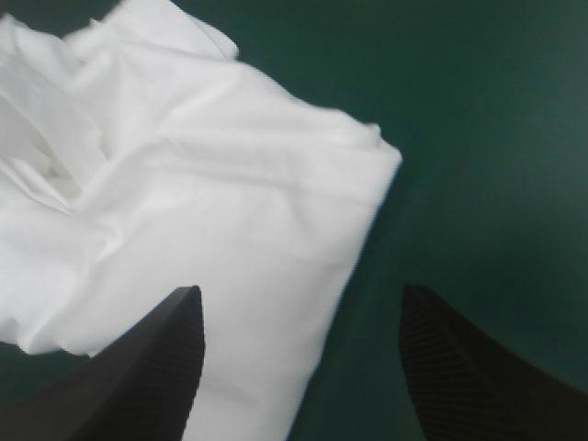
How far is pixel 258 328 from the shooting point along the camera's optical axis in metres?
0.221

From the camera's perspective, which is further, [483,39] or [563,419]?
[483,39]

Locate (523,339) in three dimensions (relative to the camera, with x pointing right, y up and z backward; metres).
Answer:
(0.089, -0.055, -0.178)

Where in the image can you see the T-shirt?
(185, 221)

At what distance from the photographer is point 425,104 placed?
200 mm

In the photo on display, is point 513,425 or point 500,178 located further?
point 500,178

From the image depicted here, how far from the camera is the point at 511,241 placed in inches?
7.14

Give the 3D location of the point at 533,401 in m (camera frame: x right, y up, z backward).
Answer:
(0.036, -0.030, -0.068)

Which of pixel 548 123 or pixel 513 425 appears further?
pixel 548 123

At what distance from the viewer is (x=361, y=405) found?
0.209 meters

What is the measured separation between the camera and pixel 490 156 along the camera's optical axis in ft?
0.610

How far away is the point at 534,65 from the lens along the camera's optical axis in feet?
0.589

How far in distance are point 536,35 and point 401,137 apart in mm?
64

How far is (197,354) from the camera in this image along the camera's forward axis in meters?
0.116

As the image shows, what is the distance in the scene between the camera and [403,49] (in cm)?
20.6

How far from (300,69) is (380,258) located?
0.103 meters

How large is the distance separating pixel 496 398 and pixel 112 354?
6.7 cm

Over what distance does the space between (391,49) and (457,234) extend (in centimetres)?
8.9
